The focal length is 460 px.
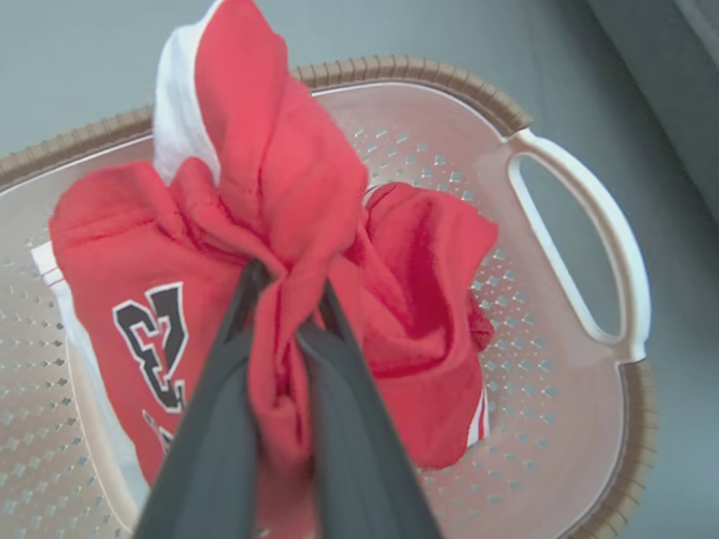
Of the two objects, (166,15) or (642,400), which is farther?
(166,15)

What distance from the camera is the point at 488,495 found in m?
0.24

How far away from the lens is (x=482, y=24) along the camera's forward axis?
1.420 feet

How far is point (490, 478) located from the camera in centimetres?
25.5

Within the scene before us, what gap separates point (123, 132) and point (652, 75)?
0.39 m

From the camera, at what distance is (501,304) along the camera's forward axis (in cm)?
27.2

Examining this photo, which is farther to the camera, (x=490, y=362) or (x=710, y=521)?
(x=710, y=521)

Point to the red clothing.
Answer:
[269, 159]

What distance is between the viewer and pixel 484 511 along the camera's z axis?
0.23m

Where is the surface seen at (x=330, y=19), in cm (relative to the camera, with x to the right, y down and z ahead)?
(-2.5, -22.3, 39.4)

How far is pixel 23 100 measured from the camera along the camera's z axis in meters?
0.31

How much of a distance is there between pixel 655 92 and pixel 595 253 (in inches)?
5.22

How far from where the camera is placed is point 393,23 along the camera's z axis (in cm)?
40.9

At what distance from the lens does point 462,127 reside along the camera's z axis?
0.23m

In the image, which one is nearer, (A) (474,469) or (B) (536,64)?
(A) (474,469)

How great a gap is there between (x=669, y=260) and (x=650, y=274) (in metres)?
0.03

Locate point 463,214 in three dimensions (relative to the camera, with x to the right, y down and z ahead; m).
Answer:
(0.047, -0.026, 0.220)

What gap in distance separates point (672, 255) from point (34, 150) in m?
0.48
